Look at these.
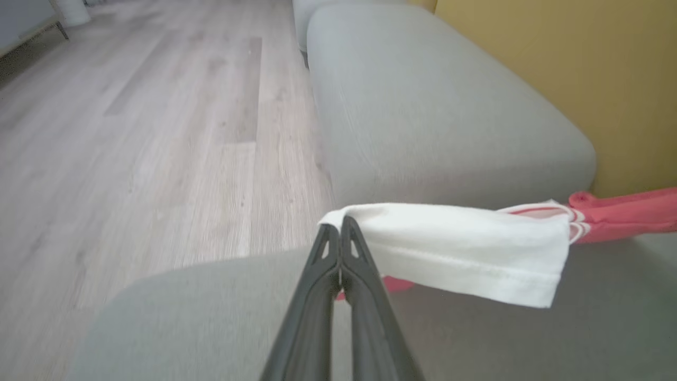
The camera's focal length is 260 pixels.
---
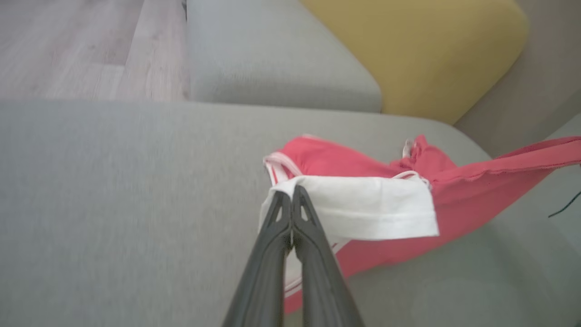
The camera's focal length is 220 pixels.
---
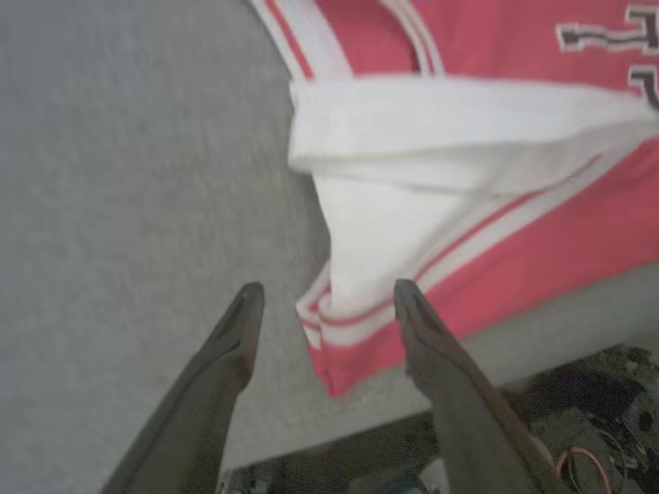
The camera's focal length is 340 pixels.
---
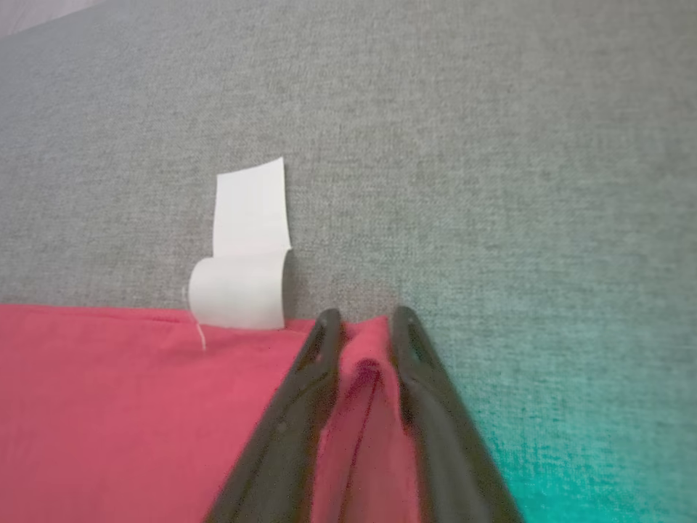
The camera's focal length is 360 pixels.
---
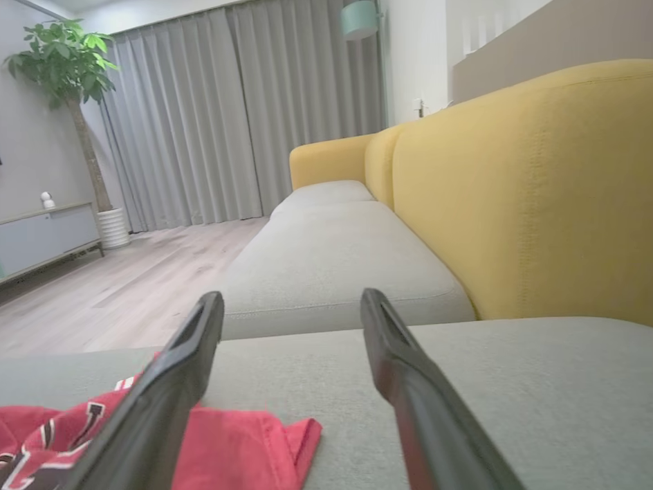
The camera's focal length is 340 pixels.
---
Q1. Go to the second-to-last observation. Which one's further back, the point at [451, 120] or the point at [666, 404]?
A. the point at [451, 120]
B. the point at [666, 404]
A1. A

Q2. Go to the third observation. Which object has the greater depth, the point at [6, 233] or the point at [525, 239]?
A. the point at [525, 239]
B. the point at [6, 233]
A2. A

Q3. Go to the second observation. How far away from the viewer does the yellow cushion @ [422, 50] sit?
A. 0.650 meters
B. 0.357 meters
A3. A

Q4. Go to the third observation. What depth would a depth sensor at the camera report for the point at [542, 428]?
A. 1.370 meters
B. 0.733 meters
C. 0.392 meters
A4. C

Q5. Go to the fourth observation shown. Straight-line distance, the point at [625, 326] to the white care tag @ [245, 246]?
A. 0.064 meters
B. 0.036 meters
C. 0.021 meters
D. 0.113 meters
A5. D

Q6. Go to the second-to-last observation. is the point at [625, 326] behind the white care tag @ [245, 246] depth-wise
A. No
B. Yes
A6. A

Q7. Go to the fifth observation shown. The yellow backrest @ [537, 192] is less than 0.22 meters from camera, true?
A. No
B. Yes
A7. A

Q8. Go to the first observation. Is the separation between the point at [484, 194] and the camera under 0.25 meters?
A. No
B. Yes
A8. A

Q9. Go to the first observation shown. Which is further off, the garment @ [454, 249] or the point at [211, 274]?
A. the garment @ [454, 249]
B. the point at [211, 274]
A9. B

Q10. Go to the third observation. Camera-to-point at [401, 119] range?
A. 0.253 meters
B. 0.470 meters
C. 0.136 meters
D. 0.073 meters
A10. C

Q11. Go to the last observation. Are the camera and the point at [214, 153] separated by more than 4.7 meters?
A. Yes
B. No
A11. B

